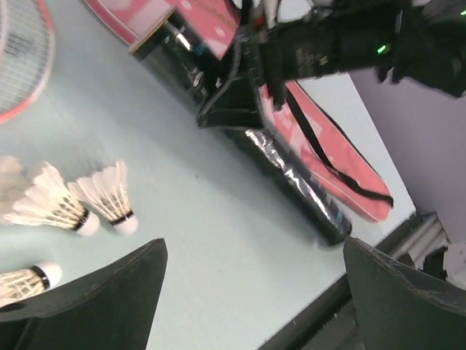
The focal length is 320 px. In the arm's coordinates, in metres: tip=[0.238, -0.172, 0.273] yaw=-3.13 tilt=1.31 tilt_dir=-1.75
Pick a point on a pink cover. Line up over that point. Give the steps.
Pink cover: pixel (129, 18)
Going straight down, the gripper lands at: (123, 288)
Error right in the image ≈ -0.047 m
Error up in the image ≈ 0.361 m
Image right, in the arm's axes = (cos(yaw), sin(yaw)) = (cos(-3.13), sin(-3.13)) = (-1.000, -0.012)
Image up, in the arm's axes = (-sin(yaw), cos(yaw)) = (0.012, -1.000)
Move = error right × image right + error up × image up = -0.047 × (-1.000, -0.012) + 0.361 × (0.012, -1.000) = (0.051, -0.360) m
Goal = tip + move = (0.238, -0.172) + (0.051, -0.360) = (0.289, -0.532) m
Distance to move = √(0.051² + (-0.360)²) = 0.364 m
Lined up to begin with (within 0.02 m)? 0.364 ≥ 0.02, so no
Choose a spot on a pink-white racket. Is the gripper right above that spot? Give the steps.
Pink-white racket: pixel (21, 70)
Going straight down, the gripper lands at: (123, 288)
Error right in the image ≈ -0.143 m
Error up in the image ≈ 0.232 m
Image right, in the arm's axes = (cos(yaw), sin(yaw)) = (cos(-3.13), sin(-3.13)) = (-1.000, -0.012)
Image up, in the arm's axes = (-sin(yaw), cos(yaw)) = (0.012, -1.000)
Move = error right × image right + error up × image up = -0.143 × (-1.000, -0.012) + 0.232 × (0.012, -1.000) = (0.146, -0.230) m
Goal = tip + move = (0.238, -0.172) + (0.146, -0.230) = (0.384, -0.402) m
Distance to move = √(0.146² + (-0.230)²) = 0.272 m
Lined up (within 0.02 m)? 0.272 ≥ 0.02, so no
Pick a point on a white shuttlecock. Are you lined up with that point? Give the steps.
White shuttlecock: pixel (102, 189)
Going straight down, the gripper lands at: (123, 288)
Error right in the image ≈ -0.044 m
Error up in the image ≈ 0.094 m
Image right, in the arm's axes = (cos(yaw), sin(yaw)) = (cos(-3.13), sin(-3.13)) = (-1.000, -0.012)
Image up, in the arm's axes = (-sin(yaw), cos(yaw)) = (0.012, -1.000)
Move = error right × image right + error up × image up = -0.044 × (-1.000, -0.012) + 0.094 × (0.012, -1.000) = (0.045, -0.093) m
Goal = tip + move = (0.238, -0.172) + (0.045, -0.093) = (0.283, -0.265) m
Distance to move = √(0.045² + (-0.093)²) = 0.103 m
Lined up (within 0.02 m)? 0.103 ≥ 0.02, so no
